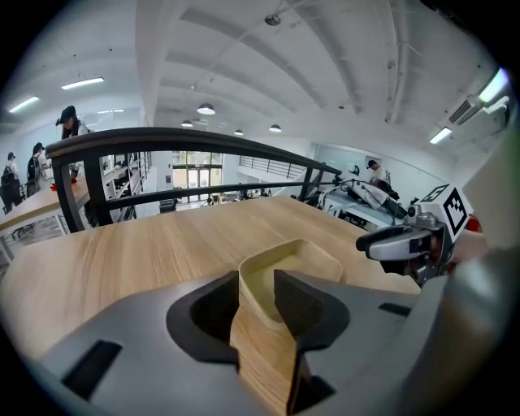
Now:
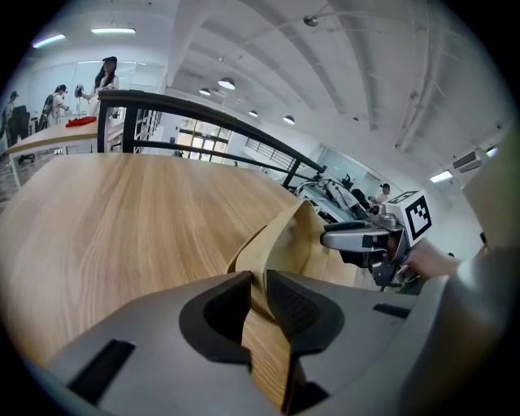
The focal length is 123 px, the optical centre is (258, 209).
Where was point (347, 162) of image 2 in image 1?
[343, 152]
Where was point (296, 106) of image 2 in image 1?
[277, 113]
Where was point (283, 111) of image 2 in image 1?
[267, 122]
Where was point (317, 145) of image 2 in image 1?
[309, 144]
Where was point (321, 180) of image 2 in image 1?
[343, 183]
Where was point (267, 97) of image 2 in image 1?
[248, 113]
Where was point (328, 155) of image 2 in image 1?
[322, 151]
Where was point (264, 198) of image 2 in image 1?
[320, 246]
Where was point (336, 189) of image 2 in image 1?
[363, 188]
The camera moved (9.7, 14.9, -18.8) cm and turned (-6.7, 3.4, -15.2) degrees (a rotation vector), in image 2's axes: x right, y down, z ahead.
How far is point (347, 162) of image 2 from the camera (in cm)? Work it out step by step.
Same point in image 1: (343, 152)
Lens distortion: too large to triangulate
Depth ≈ 470.8 cm
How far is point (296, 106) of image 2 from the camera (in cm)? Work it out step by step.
Same point in image 1: (277, 113)
Lens distortion: too large to triangulate
Depth ≈ 471.1 cm
